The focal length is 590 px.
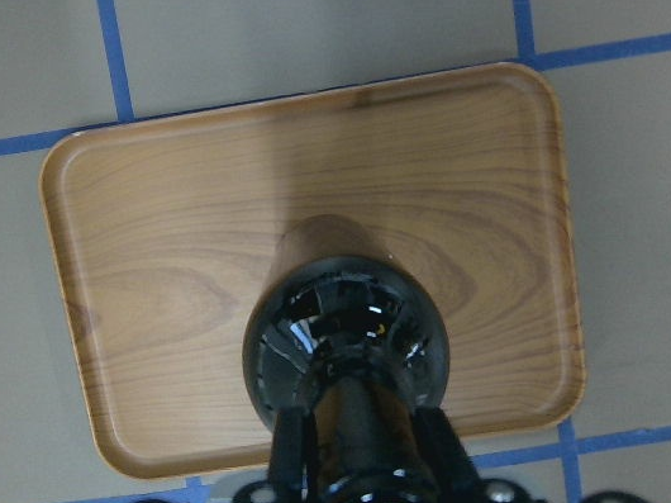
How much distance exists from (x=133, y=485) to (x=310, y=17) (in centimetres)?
32.1

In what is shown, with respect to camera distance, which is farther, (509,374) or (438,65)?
(509,374)

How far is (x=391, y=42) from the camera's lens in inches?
13.54

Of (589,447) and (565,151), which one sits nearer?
(565,151)

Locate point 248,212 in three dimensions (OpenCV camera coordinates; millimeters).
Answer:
(-53, -24, 358)

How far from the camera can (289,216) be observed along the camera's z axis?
35.8 cm

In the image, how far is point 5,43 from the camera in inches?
13.52

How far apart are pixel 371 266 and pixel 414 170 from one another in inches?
6.46

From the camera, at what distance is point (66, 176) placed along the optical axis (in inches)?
13.91

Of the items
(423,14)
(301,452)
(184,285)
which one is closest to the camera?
(301,452)

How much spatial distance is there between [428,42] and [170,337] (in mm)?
241

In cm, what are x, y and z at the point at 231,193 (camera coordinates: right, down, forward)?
(-6.4, -3.6, 35.6)

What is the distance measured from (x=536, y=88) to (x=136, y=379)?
0.999 ft

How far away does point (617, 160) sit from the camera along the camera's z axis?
356 mm

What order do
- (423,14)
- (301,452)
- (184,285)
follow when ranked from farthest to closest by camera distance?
(184,285) → (423,14) → (301,452)

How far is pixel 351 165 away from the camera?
13.90 inches

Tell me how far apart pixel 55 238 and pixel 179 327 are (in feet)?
0.308

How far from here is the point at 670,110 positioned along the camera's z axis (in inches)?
13.83

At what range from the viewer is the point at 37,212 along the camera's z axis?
1.178 feet

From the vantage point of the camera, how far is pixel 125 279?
0.364 meters

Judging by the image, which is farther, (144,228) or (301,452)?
(144,228)

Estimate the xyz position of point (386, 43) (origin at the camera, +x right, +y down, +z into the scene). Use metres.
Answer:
(0.030, -0.123, 0.344)

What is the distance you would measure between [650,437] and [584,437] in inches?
1.65
